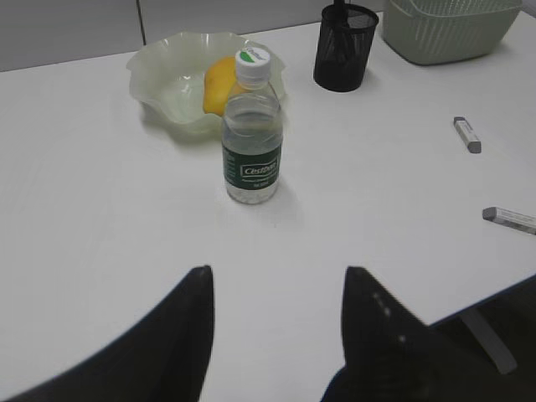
Question: what is distance of the bottle located at (252, 137) to the camera
No need to be exact. Tell me briefly.
Answer: Somewhere near 389 mm.

Question: pointing line of jaws within 10 mm of the bottle located at (252, 137)
Answer: no

